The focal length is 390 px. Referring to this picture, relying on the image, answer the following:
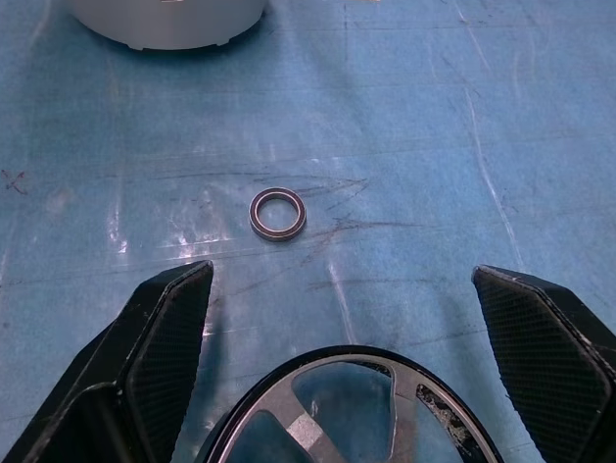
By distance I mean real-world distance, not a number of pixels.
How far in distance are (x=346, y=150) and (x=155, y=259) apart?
0.09m

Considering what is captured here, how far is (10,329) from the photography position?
0.11 m

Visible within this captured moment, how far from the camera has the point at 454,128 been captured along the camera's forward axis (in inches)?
6.86

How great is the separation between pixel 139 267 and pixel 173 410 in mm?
63

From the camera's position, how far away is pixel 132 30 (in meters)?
0.15

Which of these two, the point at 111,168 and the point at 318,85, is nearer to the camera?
the point at 111,168

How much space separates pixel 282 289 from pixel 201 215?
39mm

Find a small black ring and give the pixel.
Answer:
(278, 213)

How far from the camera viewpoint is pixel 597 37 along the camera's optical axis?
222 mm

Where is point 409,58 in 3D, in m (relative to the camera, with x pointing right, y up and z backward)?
(0.050, 0.085, -0.191)

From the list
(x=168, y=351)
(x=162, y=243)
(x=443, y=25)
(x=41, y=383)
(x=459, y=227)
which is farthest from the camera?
(x=443, y=25)

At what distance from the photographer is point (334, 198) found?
0.486 feet

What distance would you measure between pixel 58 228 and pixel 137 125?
4.9 centimetres

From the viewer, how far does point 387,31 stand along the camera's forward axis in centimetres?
19.7

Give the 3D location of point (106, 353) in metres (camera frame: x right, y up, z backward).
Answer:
(-0.033, -0.020, -0.062)

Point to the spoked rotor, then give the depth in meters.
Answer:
(351, 414), 0.114 meters

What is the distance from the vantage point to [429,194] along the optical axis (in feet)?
0.51

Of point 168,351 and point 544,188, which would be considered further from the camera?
point 544,188

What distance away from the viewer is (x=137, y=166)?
0.464 ft
